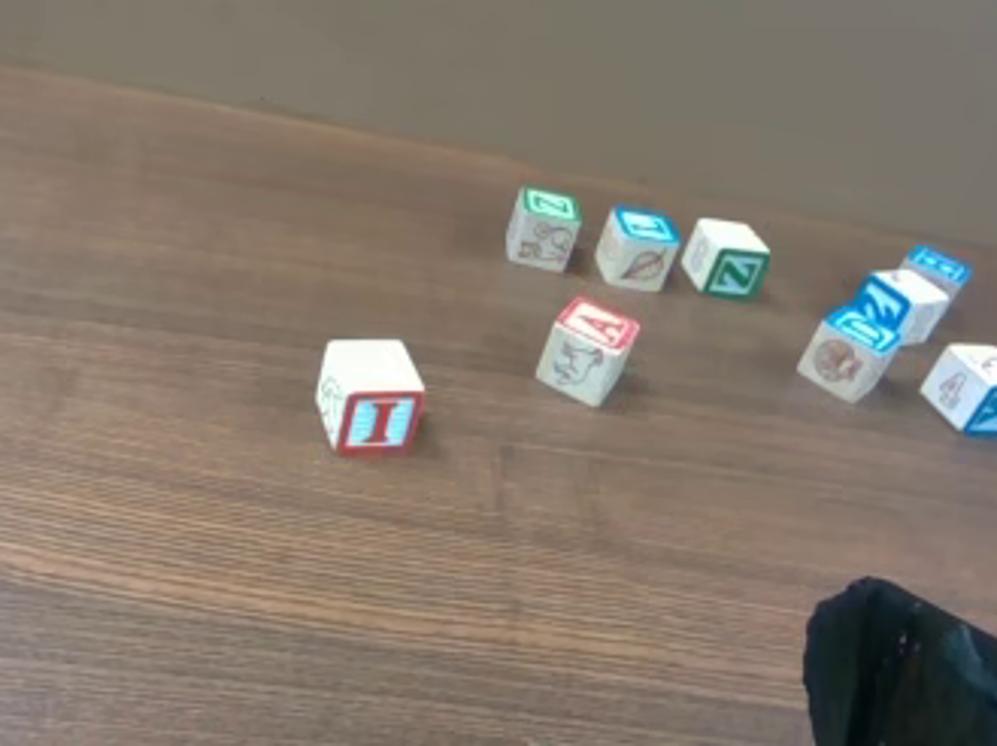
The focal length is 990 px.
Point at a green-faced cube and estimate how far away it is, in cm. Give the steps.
Location: (725, 262)
Edge pixels: (690, 247), (765, 271)
Size in pixels = √((765 − 690)² + (271 − 247)²) = 79 px
Real size ≈ 4.0 cm
Depth = focal length × real size / size in pixels = 990 × 4.0 / 79 = 50.1 cm
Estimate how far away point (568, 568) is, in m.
0.333
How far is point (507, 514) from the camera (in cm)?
35.0
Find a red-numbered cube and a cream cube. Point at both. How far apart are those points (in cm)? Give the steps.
Red-numbered cube: at (368, 383), depth ≈ 35.1 cm
Cream cube: at (589, 344), depth ≈ 40.7 cm
Offset across the image ≈ 9.2 cm
Depth offset = 40.7 − 35.1 = 5.6 cm
Distance = √(offset across the image² + depth offset²) = √(9.2² + 5.6²) = 10.8 cm
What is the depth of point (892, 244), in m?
0.627
